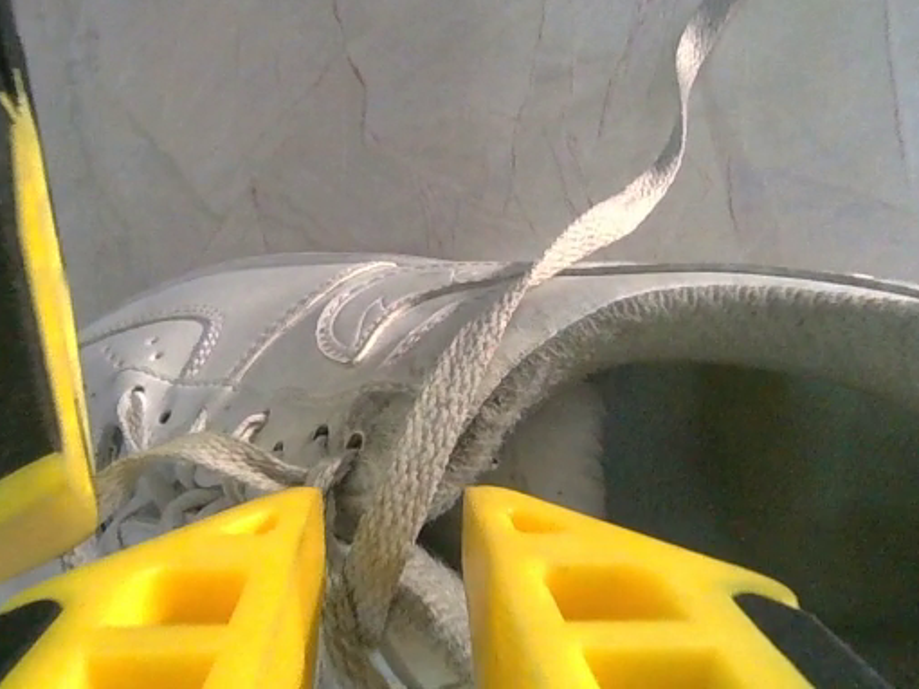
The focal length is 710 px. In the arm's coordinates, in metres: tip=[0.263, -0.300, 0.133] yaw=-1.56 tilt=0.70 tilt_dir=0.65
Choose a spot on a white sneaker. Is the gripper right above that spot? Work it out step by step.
White sneaker: at (388, 381)
Where the gripper would land: (402, 521)
Gap right in the image: about -0.013 m
Gap up in the image: about 0.016 m
Image right, in the arm's axes = (cos(yaw), sin(yaw)) = (cos(-1.56), sin(-1.56)) = (0.011, -1.000)
Image up, in the arm's axes = (-sin(yaw), cos(yaw)) = (1.000, 0.011)
Move = gap right * image right + gap up * image up = -0.013 * (0.011, -1.000) + 0.016 * (1.000, 0.011) = (0.016, 0.013) m
New position = tip + move = (0.263, -0.300) + (0.016, 0.013) = (0.279, -0.287) m
Length of the move = sqrt(0.016^2 + 0.013^2) = 0.021 m
Lined up (within 0.02 m)? 0.021 >= 0.02, so no
